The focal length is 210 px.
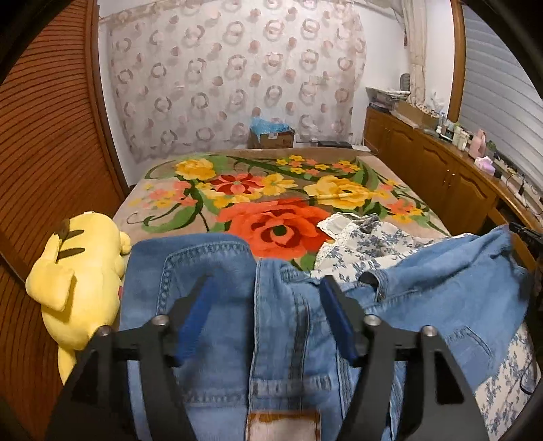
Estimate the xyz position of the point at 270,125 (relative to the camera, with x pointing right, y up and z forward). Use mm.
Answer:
(26, 834, 1584)

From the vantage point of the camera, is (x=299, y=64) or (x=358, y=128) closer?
(x=299, y=64)

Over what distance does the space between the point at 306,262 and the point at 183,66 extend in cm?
169.8

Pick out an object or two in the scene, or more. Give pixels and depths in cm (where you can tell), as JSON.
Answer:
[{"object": "cardboard box", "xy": [271, 135], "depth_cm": 150.7}, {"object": "blue-flowered cushion", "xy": [367, 245], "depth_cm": 56.5}, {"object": "yellow plush toy", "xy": [74, 281]}, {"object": "slatted wooden doors", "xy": [43, 152]}, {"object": "flowered blanket", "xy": [271, 189], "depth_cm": 84.1}]

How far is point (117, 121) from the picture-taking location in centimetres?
136.3

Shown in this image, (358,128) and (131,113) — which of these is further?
(358,128)

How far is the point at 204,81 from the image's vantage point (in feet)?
4.34

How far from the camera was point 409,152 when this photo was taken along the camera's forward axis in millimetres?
1303

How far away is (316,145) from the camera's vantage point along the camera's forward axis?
1757mm

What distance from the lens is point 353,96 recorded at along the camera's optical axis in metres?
1.55

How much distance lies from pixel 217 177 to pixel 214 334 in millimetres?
838

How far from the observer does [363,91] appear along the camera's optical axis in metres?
1.54

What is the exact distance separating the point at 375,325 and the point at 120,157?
2.24 m

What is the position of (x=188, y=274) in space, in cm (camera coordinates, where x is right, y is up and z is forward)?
(-6.9, -4.2, 17.1)

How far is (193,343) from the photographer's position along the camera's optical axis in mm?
74

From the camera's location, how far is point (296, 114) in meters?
1.63

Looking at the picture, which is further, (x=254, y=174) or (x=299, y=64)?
(x=299, y=64)

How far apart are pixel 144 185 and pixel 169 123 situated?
0.97m
